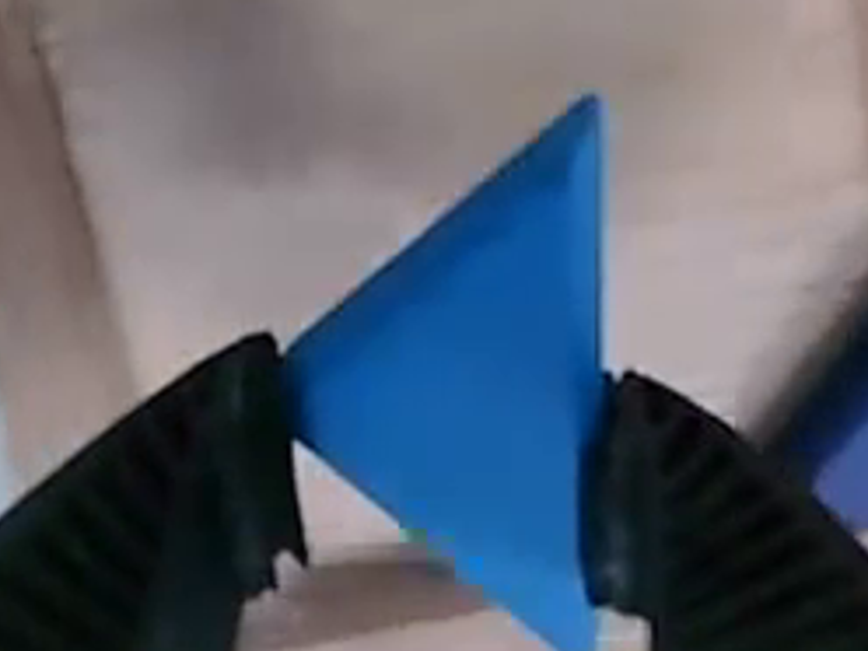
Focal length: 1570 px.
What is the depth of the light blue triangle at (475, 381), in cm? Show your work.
True span ≈ 2.3 cm
Opposite edges: (292, 381), (600, 381)
Span in the image = 600 - 292 = 308 px
Depth = focal length * true span / span in the image = 1570 * 2.3 / 308 = 11.7 cm
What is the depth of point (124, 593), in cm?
9.7
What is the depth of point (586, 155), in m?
0.109
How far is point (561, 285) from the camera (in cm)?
10.9
